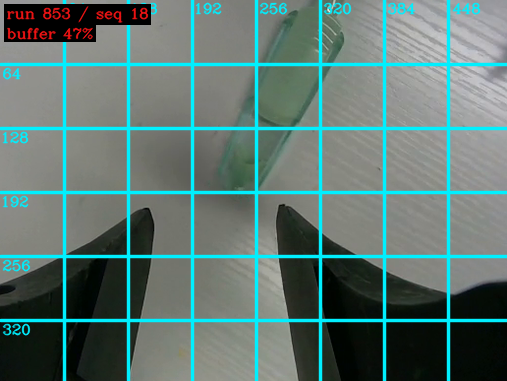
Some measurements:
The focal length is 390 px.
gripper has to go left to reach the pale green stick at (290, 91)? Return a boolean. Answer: False
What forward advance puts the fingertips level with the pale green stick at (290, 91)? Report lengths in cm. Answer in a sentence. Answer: The remaining forward travel before the fingers are even with the pale green stick at (290, 91) is 4.4 cm.
